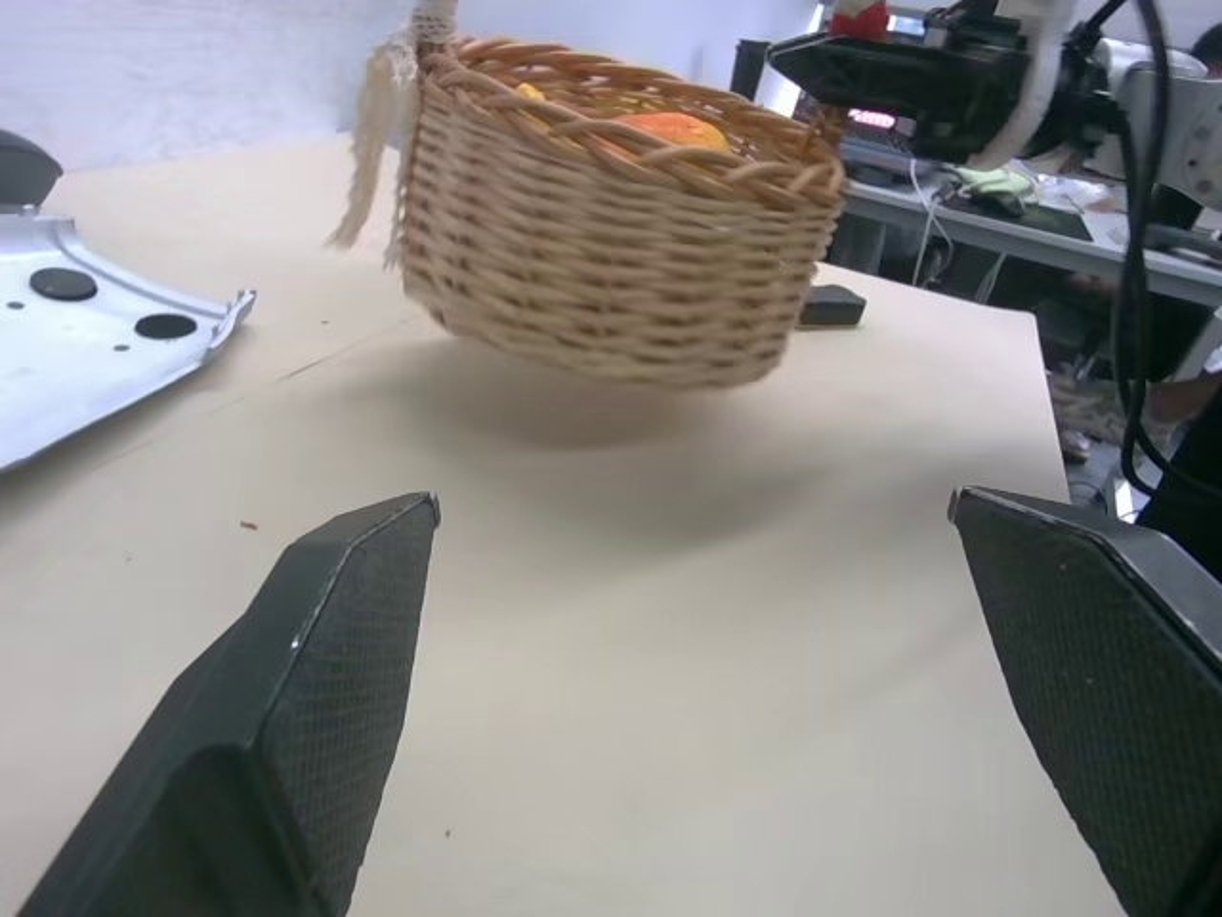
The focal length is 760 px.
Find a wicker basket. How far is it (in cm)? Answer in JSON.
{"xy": [600, 249], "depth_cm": 28.6}
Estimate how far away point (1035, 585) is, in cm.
8.2
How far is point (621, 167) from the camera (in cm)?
26.9
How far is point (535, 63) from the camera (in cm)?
37.3
